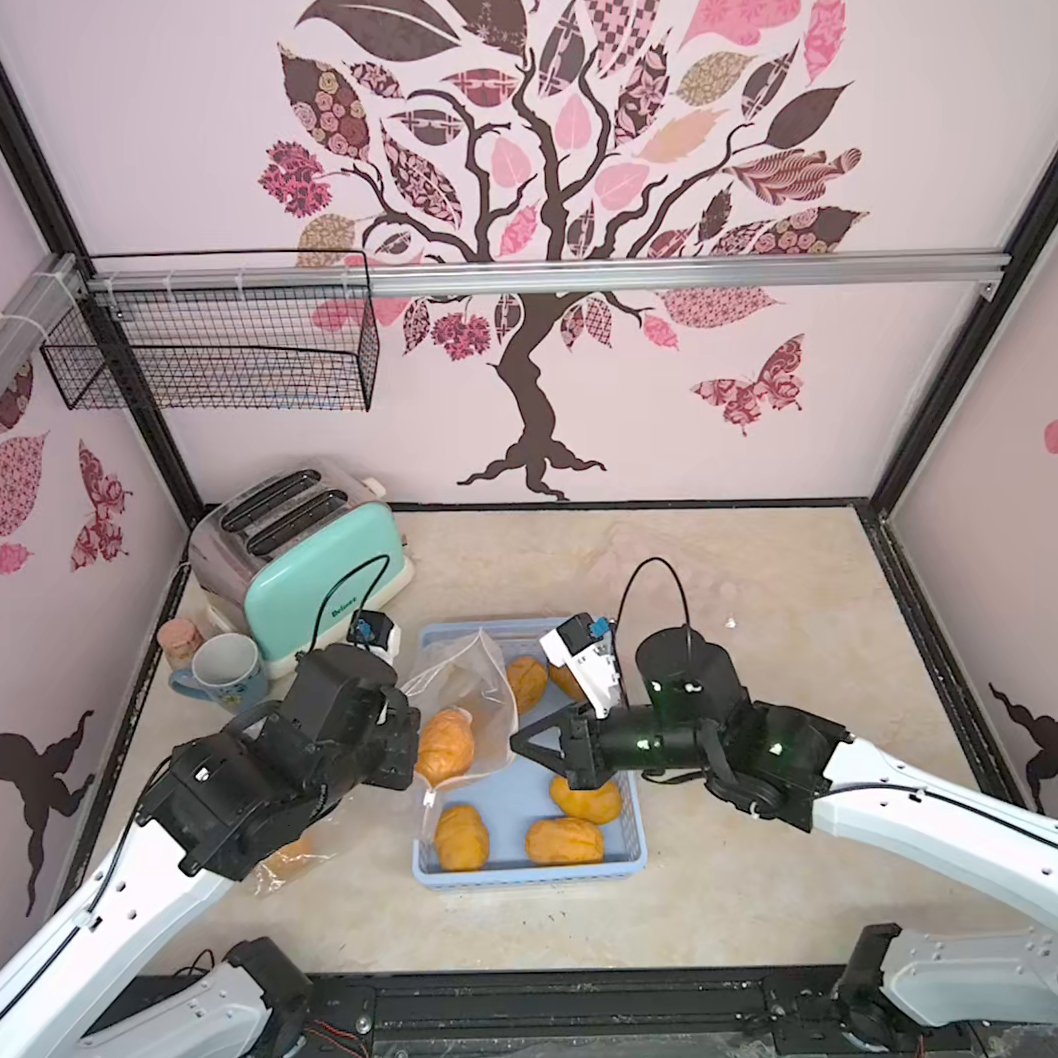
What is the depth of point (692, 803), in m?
0.902
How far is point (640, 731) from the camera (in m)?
0.615
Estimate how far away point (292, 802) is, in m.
0.470
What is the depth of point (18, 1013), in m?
0.394
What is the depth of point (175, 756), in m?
0.477
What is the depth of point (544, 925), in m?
0.818
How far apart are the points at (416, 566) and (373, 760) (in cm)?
57.7
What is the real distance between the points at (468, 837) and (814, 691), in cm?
52.8
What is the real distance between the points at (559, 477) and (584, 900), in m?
0.675
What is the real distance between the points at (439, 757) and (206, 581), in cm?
46.5
